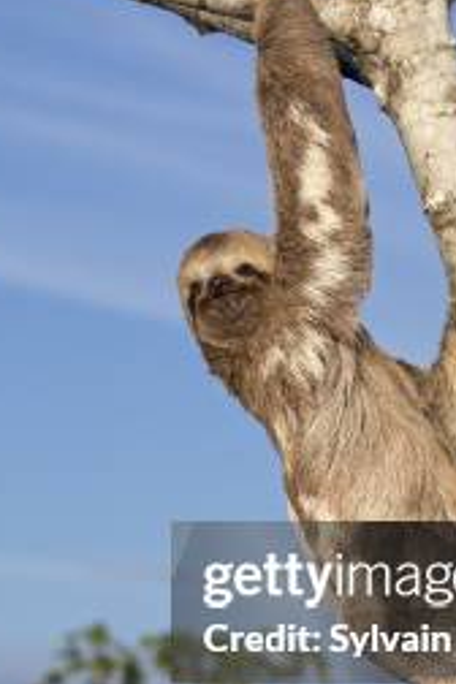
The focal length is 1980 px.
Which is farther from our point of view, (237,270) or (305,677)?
(305,677)

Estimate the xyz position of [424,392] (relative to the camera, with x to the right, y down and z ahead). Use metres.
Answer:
(0.80, 0.20, 8.03)

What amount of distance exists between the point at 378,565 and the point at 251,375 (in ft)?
3.17

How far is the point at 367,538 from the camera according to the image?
7.71 metres

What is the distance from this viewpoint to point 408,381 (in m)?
8.04

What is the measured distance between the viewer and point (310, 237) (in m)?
7.56

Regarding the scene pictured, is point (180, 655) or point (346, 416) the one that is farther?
point (180, 655)

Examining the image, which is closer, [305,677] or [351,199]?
[351,199]

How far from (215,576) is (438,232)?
7.92 ft

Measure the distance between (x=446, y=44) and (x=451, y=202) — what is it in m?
0.58

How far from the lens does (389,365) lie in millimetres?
8006

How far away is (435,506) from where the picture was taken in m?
7.76

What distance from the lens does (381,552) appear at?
7678 millimetres

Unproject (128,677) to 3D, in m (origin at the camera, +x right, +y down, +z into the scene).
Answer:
(-1.71, 5.80, 34.38)

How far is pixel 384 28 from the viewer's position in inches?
259

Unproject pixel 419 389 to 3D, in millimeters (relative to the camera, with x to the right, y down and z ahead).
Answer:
(779, 193, 8042)

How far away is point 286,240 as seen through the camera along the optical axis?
7603mm

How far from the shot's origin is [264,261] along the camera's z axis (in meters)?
8.18

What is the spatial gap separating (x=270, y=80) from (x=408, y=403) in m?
1.48

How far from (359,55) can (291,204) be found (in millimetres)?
922

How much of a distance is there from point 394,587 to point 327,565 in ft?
1.03
